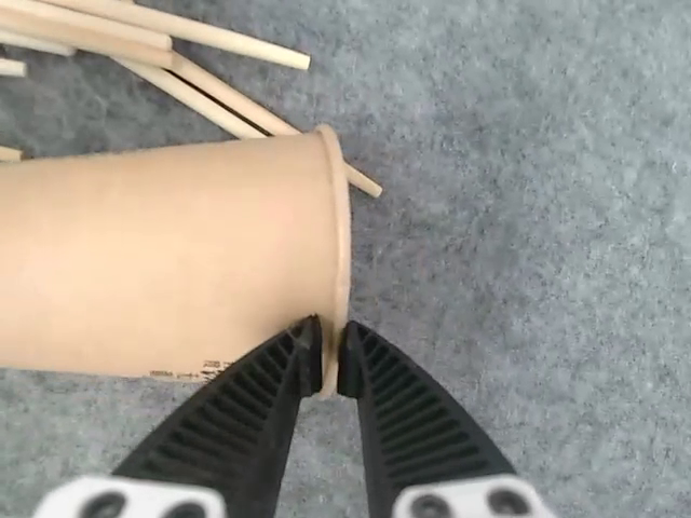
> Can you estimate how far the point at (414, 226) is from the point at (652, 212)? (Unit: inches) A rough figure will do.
From the point at (652, 212) to the point at (414, 226) it is 4in.
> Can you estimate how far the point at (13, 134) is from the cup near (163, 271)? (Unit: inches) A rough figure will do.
From the cup near (163, 271) to the point at (13, 134) it is 3in.
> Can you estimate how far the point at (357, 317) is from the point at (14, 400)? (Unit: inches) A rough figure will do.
From the point at (14, 400) to the point at (357, 317) it is 4in.
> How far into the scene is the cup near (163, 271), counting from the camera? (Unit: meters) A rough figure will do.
From where the picture was taken, the cup near (163, 271) is about 0.13m away.
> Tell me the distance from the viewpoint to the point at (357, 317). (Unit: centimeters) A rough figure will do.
The z-distance from the camera to the point at (357, 317) is 18cm.
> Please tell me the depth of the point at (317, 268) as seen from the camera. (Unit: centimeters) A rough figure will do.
Along the camera's viewing axis, the point at (317, 268) is 13cm out.
